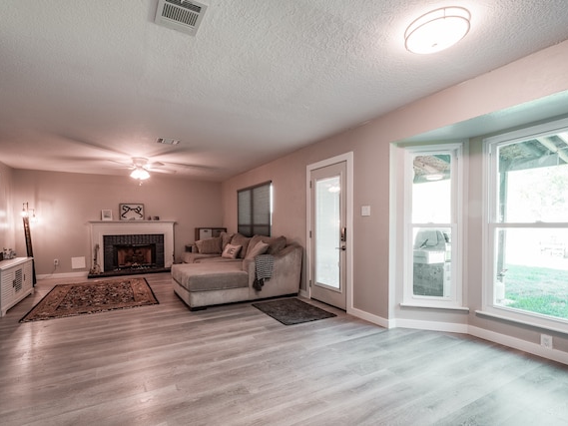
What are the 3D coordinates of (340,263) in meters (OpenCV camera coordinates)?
(0.76, 0.69, 3.94)

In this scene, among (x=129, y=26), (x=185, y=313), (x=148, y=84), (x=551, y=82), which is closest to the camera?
(x=129, y=26)

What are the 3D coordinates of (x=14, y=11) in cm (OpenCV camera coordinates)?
(-151, -113, 158)

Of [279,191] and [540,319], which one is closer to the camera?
[540,319]

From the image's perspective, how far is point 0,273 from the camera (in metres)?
3.63

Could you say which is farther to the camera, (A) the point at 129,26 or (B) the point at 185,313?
(B) the point at 185,313

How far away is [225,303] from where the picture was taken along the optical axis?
4091mm

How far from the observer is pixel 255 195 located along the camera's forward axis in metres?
6.25

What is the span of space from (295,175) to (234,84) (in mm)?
2473

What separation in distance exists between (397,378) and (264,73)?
258 cm

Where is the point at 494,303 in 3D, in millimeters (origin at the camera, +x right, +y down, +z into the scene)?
(2076, 896, 2913)

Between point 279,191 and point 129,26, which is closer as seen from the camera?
point 129,26

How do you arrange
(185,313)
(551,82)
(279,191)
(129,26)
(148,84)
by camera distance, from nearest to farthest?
(129,26) → (551,82) → (148,84) → (185,313) → (279,191)

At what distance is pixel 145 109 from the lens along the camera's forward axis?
3.01m

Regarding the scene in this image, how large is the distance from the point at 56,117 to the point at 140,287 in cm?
311

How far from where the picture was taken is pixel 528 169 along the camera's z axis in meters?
2.75

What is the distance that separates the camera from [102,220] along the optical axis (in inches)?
254

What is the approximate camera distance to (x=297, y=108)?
10.1ft

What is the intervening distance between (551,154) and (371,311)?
230cm

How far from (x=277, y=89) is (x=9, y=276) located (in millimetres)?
4354

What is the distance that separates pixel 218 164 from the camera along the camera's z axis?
5.73m

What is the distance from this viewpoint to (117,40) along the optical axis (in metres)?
1.87

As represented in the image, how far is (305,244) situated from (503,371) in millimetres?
2795
